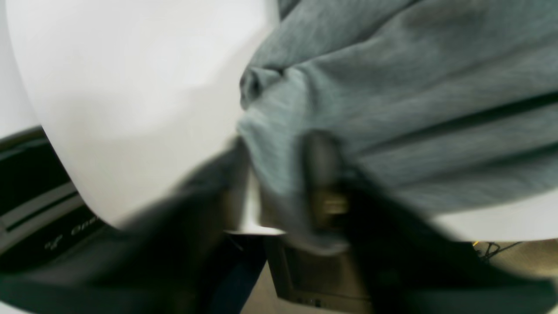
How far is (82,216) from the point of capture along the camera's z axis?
1015 mm

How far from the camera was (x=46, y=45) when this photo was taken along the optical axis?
21.9cm

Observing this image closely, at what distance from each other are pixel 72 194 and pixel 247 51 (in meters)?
1.168

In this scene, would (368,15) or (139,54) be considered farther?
(139,54)

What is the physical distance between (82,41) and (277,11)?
0.183 metres

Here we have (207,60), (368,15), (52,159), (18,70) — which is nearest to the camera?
(368,15)

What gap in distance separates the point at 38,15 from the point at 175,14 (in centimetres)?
15.5

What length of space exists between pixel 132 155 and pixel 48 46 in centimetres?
12.6

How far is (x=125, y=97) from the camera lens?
212mm

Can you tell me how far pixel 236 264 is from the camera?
2.290 ft

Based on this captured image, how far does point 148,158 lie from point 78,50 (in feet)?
0.368

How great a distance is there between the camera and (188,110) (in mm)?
195

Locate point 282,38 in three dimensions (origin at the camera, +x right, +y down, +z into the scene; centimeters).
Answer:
(-0.1, -6.1, 11.9)

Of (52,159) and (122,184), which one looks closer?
(122,184)

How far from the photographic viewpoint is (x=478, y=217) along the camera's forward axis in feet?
0.441

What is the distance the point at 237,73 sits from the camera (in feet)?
0.551

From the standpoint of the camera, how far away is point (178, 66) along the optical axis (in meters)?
0.182

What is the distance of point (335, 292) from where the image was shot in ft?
2.055

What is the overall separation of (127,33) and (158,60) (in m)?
0.033

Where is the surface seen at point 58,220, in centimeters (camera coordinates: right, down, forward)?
(-88.5, 23.8, 91.7)

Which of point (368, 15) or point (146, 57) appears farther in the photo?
point (146, 57)

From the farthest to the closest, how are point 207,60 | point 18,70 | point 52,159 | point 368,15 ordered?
point 52,159
point 18,70
point 207,60
point 368,15

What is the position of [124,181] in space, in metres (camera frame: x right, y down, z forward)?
(-0.174, 0.024, 0.257)
